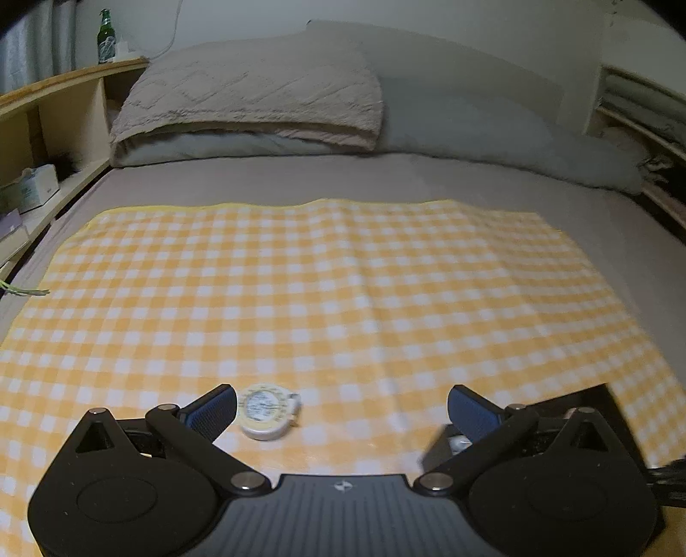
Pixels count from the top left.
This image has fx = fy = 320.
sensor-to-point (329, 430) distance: 0.268 metres.
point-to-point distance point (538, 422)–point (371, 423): 0.206 metres.
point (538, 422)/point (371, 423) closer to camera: Point (538, 422).
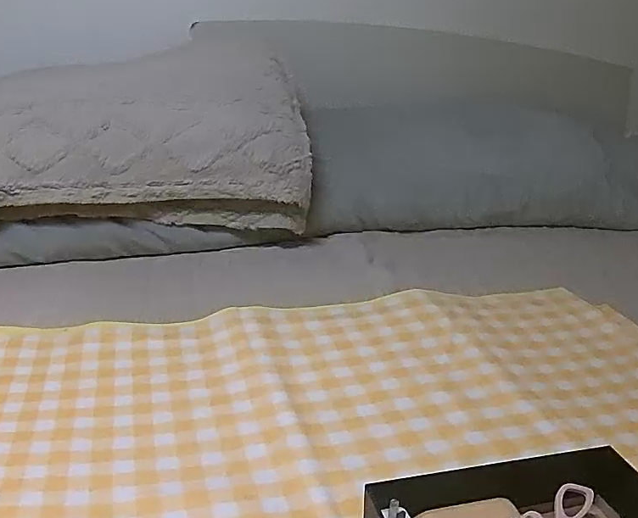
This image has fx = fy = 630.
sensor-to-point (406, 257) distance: 1.057 metres.
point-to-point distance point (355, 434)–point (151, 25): 1.084 metres.
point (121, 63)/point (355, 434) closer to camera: Point (355, 434).
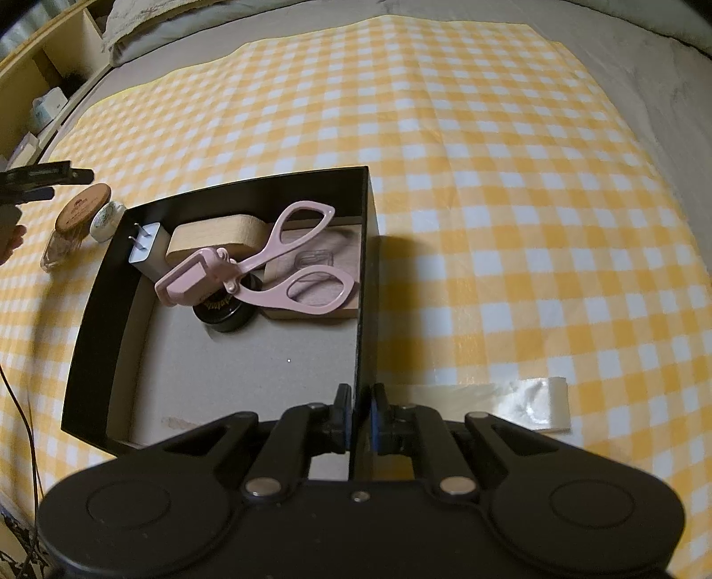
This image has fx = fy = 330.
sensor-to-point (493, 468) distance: 0.061 metres.
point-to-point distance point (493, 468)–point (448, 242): 0.185 metres.
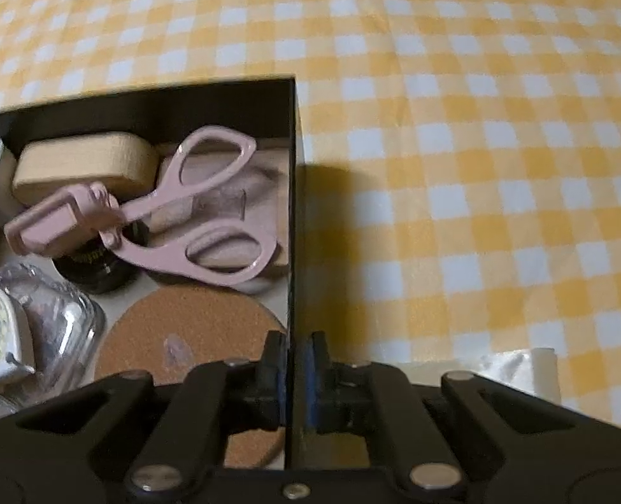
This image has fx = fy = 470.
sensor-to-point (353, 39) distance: 0.286 metres.
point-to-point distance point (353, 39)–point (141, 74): 0.143 metres.
